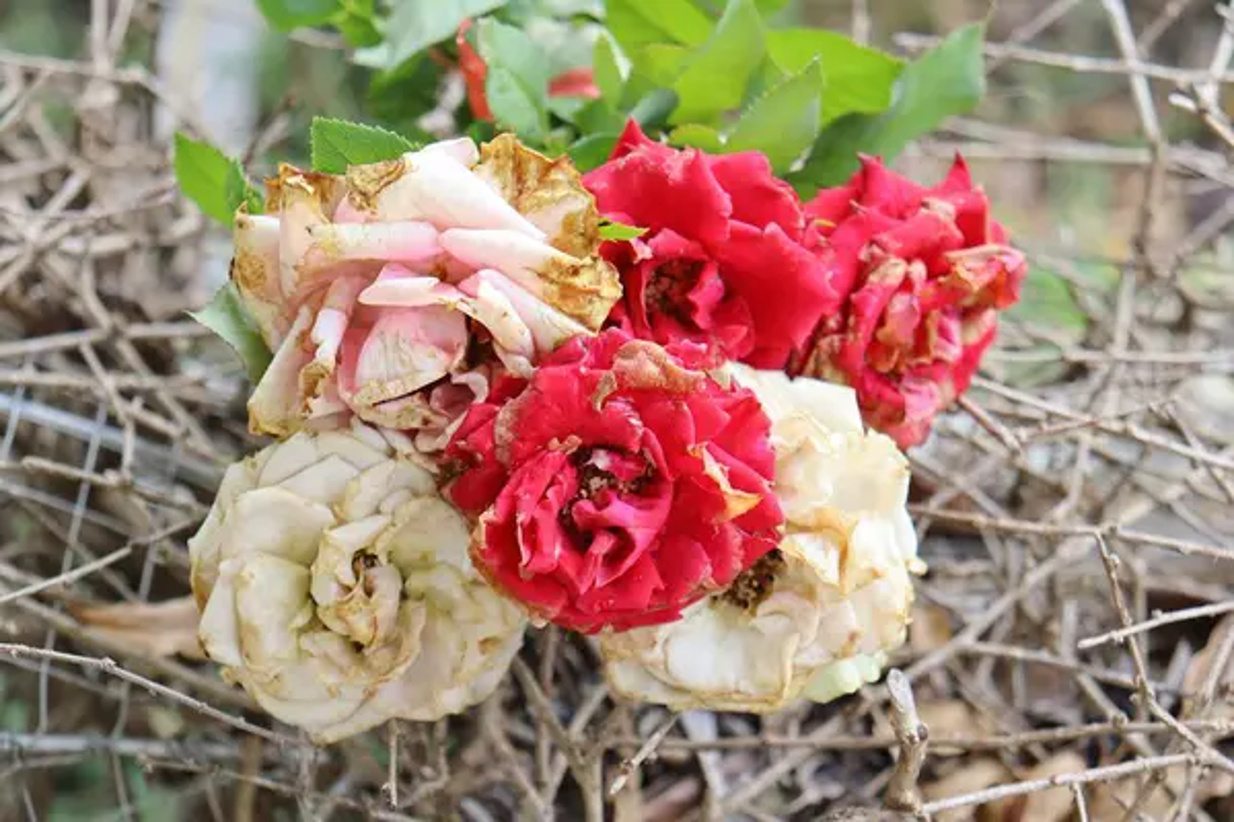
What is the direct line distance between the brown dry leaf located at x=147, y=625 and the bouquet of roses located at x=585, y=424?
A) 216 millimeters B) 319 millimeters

A)

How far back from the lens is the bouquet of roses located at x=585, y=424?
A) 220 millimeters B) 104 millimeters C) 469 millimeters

C)

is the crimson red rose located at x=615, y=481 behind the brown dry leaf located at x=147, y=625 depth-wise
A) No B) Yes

A)

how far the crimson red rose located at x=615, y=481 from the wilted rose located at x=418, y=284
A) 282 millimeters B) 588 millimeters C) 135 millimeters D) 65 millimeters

D)

